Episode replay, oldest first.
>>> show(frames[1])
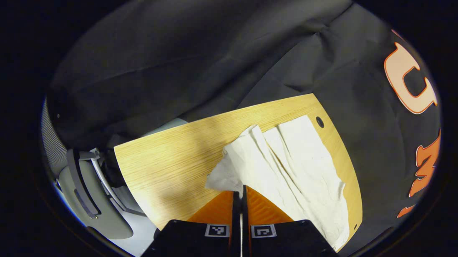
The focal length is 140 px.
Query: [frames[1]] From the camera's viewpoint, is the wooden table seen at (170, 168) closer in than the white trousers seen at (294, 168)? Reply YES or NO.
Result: YES
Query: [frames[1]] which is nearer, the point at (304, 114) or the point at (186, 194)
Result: the point at (186, 194)
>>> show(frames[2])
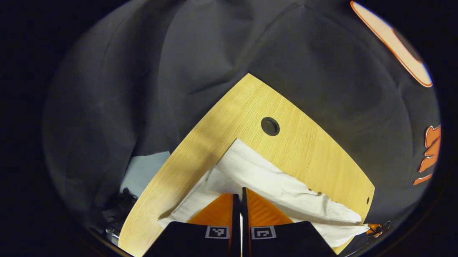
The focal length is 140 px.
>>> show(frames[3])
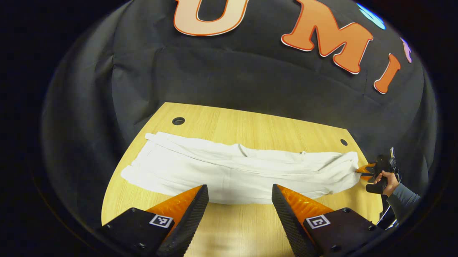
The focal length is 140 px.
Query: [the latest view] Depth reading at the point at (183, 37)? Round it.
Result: 36 centimeters
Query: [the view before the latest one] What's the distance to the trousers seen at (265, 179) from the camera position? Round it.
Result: 26 centimeters
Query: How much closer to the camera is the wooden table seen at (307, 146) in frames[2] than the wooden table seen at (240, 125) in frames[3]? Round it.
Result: 22 centimeters
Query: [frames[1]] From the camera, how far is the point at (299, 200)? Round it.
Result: 25 centimeters
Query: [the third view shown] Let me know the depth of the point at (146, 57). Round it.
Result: 41 centimeters
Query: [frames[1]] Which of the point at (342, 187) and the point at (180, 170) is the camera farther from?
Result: the point at (342, 187)
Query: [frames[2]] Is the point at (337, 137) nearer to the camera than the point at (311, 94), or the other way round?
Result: the point at (311, 94)
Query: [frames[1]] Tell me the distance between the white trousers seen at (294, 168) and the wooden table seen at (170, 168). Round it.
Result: 28 centimeters
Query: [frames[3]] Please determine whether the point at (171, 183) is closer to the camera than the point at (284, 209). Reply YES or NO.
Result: NO
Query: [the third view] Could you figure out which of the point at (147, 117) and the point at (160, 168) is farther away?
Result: the point at (147, 117)
